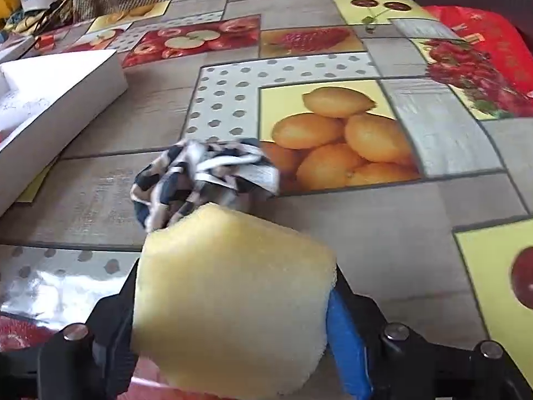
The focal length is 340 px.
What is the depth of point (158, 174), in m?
0.165
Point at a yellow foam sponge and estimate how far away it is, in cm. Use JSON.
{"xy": [233, 300], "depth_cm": 9.0}
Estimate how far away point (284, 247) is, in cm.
10.2
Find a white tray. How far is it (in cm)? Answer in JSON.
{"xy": [57, 130], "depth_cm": 24.5}
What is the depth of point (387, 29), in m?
0.335
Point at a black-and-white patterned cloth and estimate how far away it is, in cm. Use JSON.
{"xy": [204, 173], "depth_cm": 16.0}
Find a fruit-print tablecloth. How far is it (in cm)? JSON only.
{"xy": [460, 157], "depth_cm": 18.0}
